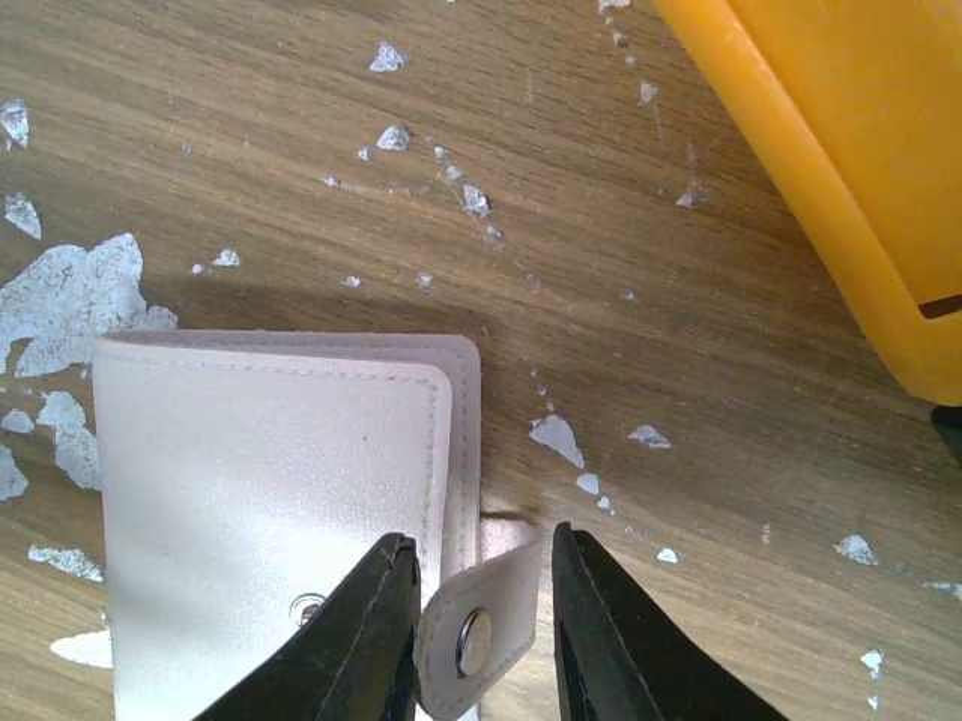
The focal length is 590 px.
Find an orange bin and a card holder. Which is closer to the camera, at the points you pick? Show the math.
Orange bin: pixel (839, 89), depth: about 7.5 cm
Card holder: pixel (262, 454), depth: about 11.2 cm
Comparison: 7.5 < 11.2
Closer: orange bin
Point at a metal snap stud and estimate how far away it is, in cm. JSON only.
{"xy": [475, 634], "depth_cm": 9.1}
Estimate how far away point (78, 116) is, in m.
0.12
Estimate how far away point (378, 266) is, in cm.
12.2
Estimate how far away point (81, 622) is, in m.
0.14
